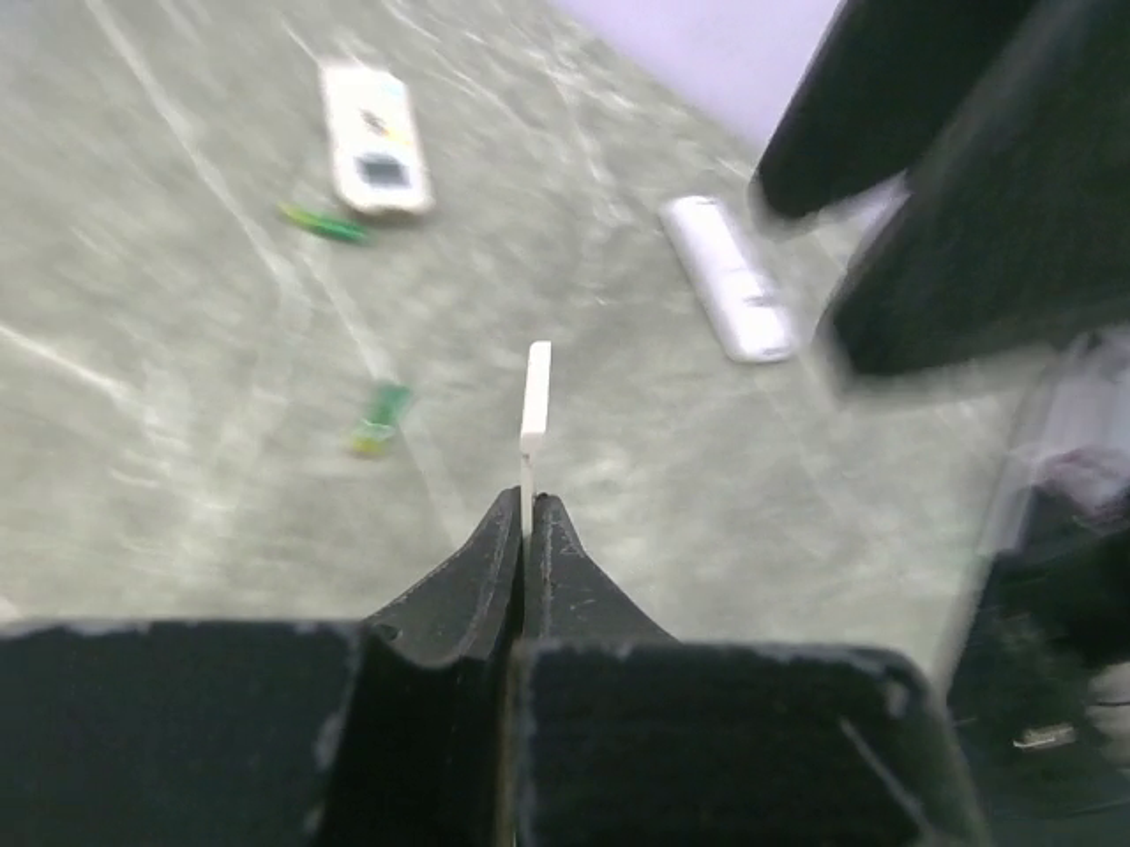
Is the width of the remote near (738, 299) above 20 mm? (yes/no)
Yes
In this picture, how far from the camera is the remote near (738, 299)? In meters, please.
0.455
